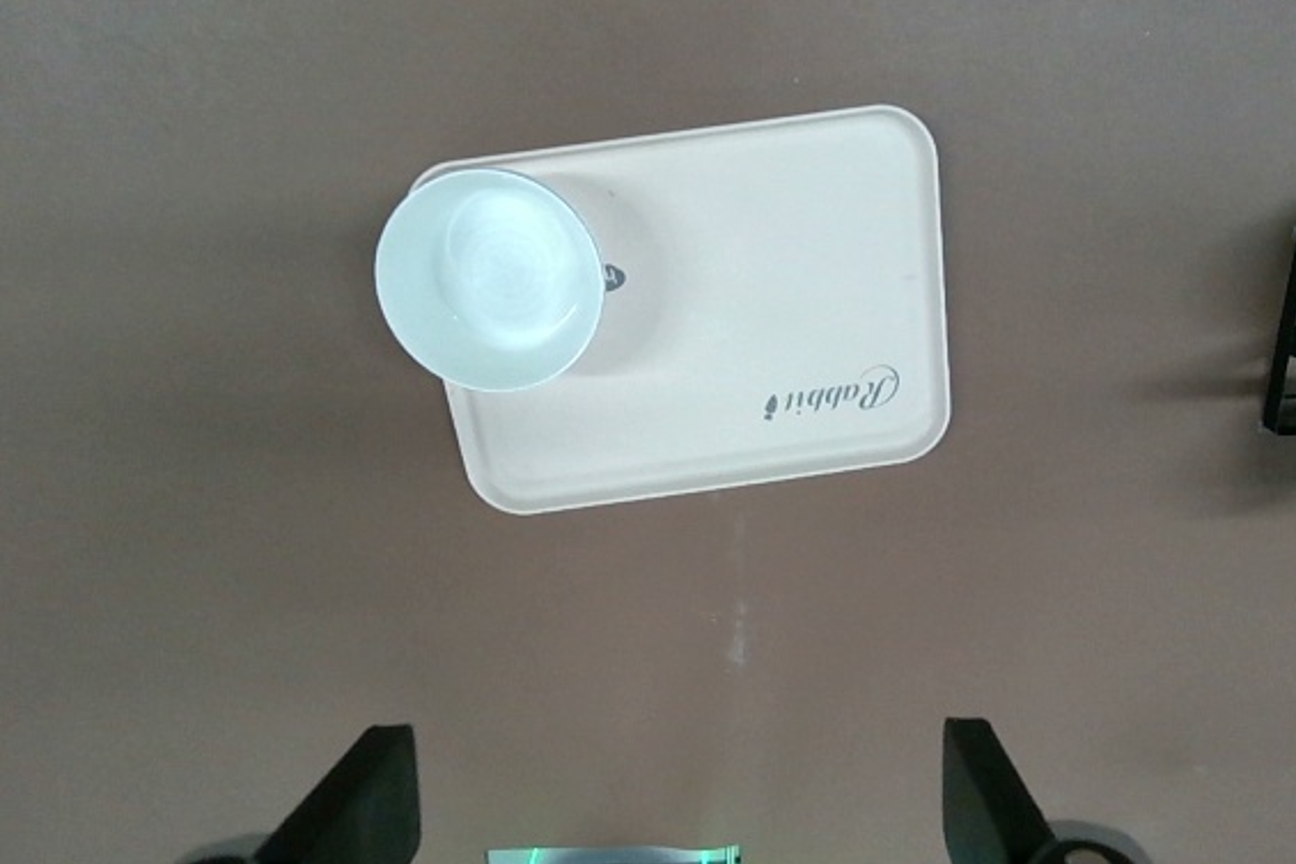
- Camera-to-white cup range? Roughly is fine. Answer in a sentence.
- The depth is 0.51 m.
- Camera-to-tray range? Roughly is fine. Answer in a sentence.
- The depth is 0.54 m.
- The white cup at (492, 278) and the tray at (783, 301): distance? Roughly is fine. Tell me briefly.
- Best guess: 0.17 m.
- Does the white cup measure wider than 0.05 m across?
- Yes.
